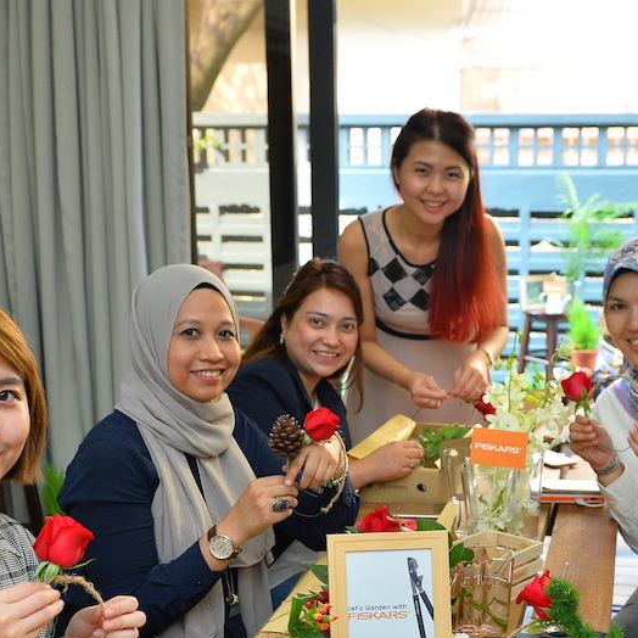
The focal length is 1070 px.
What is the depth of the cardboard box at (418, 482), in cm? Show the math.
Edges: (363, 504), (468, 426)
Physical size ≈ 29.6 cm
Size in pixels = √((468 - 363)² + (504 - 426)²) = 131 px
Depth = focal length × physical size / size in pixels = 1070 × 29.6 / 131 = 241.8 cm
